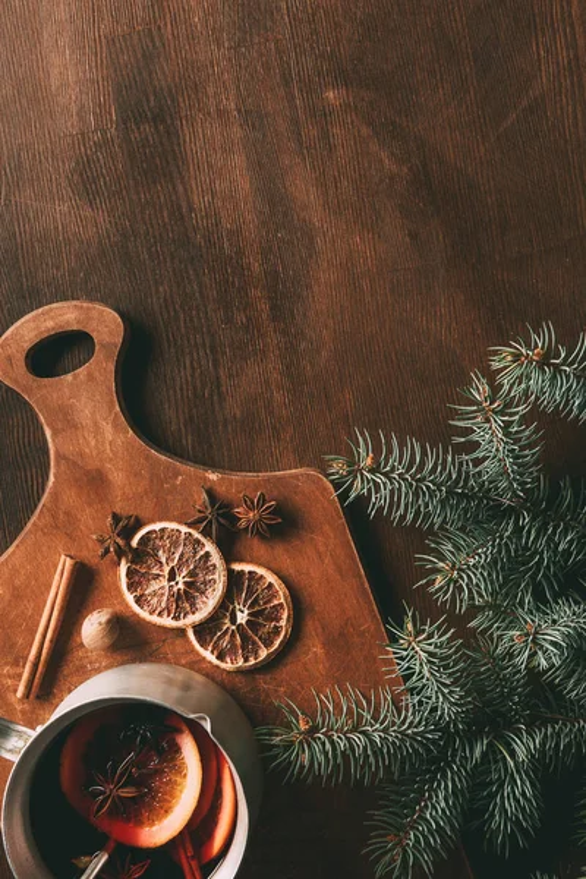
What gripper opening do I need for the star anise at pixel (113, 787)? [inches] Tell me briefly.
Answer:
About 1.0 inches.
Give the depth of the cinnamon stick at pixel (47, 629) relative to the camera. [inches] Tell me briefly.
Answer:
Estimated at 28.1 inches.
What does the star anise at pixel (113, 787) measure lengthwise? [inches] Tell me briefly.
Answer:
About 1.5 inches, I think.
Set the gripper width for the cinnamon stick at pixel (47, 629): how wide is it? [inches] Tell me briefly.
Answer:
0.4 inches or so.
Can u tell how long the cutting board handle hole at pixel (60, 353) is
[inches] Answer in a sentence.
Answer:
I'd say 1.5 inches.
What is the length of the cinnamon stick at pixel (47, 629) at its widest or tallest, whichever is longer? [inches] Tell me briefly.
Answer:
Roughly 3.1 inches at its longest.
